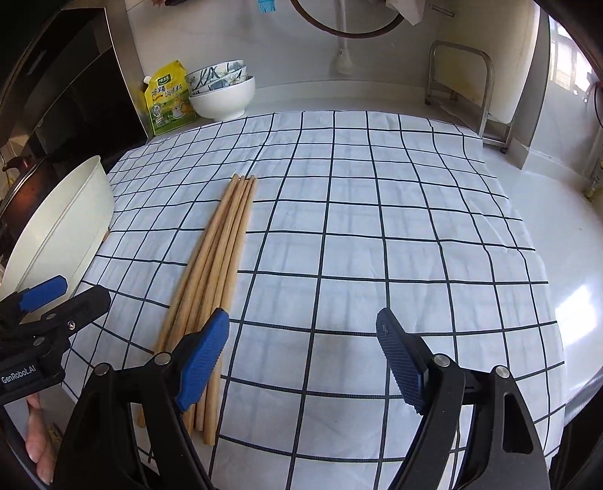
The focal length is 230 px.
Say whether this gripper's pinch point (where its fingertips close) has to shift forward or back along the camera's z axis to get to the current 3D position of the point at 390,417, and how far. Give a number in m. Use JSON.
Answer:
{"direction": "back", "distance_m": 0.031}

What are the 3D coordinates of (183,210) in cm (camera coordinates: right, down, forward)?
(-12.7, -5.0, 22.1)

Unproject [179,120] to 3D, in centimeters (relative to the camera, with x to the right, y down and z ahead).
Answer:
(-29.0, -32.2, 41.8)

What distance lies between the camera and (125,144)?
1.357 feet

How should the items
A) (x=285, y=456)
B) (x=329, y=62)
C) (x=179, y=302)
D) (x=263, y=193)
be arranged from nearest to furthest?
(x=285, y=456) → (x=179, y=302) → (x=263, y=193) → (x=329, y=62)

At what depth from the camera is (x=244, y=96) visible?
13.38 inches

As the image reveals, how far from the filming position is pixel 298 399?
0.368 ft

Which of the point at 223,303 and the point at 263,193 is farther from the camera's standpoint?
the point at 263,193

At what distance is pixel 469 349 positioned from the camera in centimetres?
11.2

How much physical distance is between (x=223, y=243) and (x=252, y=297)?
0.051 meters

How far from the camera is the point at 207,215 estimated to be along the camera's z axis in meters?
0.208

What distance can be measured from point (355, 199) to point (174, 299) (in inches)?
6.84

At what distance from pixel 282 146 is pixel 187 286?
0.695 ft

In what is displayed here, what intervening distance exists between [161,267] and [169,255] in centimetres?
1.4

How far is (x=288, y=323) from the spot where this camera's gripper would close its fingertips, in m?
0.016

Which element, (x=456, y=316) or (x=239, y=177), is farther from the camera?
(x=239, y=177)

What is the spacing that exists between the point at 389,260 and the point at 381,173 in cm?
11.2

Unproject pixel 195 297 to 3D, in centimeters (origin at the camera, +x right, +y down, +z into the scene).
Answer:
(-7.6, 2.9, 15.2)

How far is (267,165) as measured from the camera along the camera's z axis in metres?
0.251

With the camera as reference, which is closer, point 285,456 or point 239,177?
point 285,456

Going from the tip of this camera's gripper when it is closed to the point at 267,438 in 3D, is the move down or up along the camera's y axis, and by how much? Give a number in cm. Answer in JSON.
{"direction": "down", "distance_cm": 6.4}

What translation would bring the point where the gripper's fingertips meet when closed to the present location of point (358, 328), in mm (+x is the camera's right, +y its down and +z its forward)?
(33, 7, 5)

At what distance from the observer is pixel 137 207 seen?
9.62 inches

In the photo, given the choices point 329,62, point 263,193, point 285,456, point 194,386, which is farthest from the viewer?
point 329,62

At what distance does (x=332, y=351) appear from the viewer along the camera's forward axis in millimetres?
128

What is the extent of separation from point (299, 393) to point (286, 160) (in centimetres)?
23.6

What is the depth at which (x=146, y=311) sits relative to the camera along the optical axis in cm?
15.3
